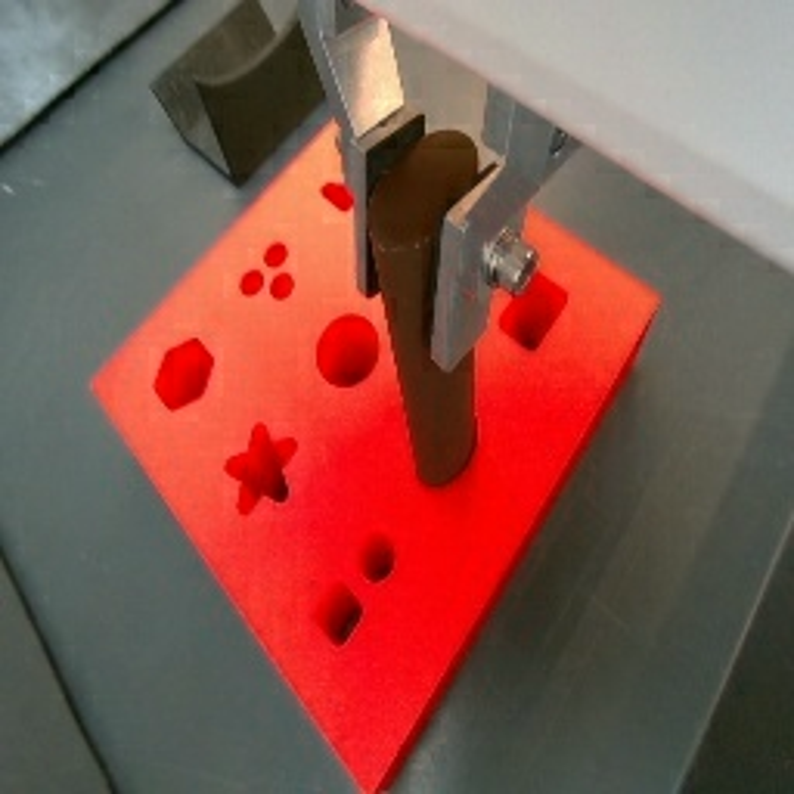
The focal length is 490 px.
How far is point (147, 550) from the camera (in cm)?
29.1
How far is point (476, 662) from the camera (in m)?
0.24
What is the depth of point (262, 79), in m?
0.38
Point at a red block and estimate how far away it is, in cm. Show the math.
Position in the image: (289, 476)
Opposite edges: (149, 320), (524, 545)
Apparent size = sqrt((524 - 149)^2 + (545 - 320)^2) = 437 px
True size ≈ 23.2 cm
Depth = focal length * true size / apparent size = 490 * 23.2 / 437 = 26.0 cm
